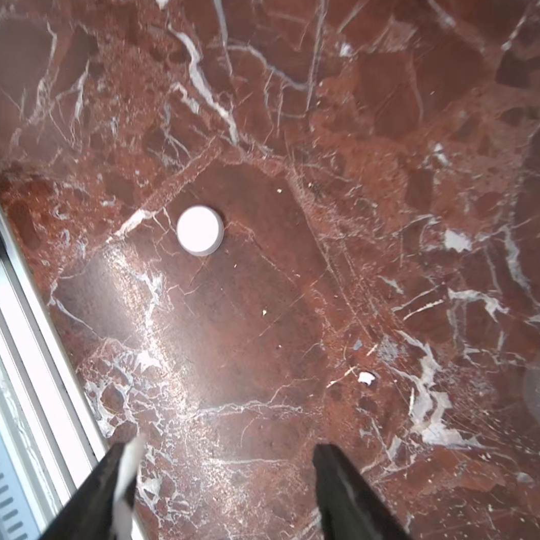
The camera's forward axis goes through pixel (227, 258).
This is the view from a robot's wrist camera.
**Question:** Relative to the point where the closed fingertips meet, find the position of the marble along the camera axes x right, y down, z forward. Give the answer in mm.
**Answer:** (175, -148, 178)

